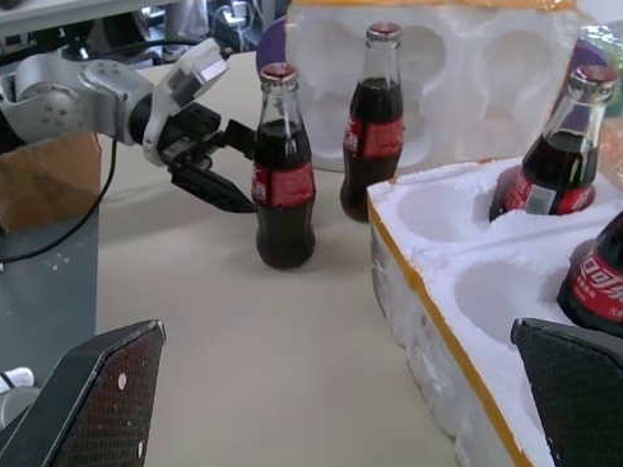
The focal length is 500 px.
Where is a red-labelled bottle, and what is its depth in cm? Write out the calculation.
Pixel: (375, 130)
Edges: (349, 116), (403, 127)
Size in pixels = √((403 - 349)² + (127 - 116)²) = 55 px
Real size ≈ 4.8 cm
Depth = focal length × real size / size in pixels = 500 × 4.8 / 55 = 43.6 cm
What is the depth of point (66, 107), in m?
0.418
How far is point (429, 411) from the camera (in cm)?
37.1
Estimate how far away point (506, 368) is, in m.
0.266
